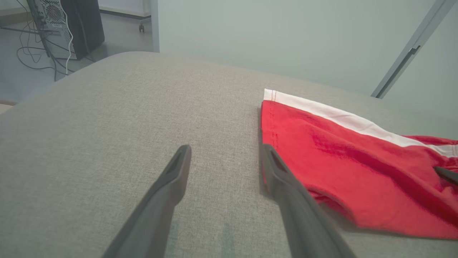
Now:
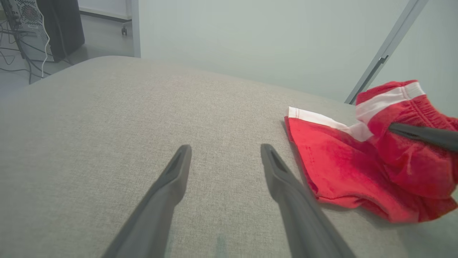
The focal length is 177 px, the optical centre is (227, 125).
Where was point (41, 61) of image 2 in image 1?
[65, 59]
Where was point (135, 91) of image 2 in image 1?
[159, 86]
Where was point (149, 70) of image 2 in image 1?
[171, 64]
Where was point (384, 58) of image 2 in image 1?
[415, 49]
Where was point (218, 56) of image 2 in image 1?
[237, 49]
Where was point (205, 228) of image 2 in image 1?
[239, 226]
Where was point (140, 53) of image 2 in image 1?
[158, 48]
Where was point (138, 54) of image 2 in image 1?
[157, 49]
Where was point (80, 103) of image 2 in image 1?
[108, 97]
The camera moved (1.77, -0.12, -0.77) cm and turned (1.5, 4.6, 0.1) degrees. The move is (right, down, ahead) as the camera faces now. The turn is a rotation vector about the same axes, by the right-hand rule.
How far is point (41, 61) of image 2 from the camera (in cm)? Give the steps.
Match in image 1: (65, 59)
Lens distortion: too large to triangulate
Estimated depth ≈ 103.5 cm
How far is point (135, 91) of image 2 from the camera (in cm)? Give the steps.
Match in image 1: (159, 86)
Lens distortion: small
With the camera's turn undone = (159, 86) rotated by (-1.5, -4.6, -0.1) degrees = (143, 90)
Parallax in x = 143 - 135 = 8 px, too small to triangulate
Estimated depth ≈ 29.8 cm
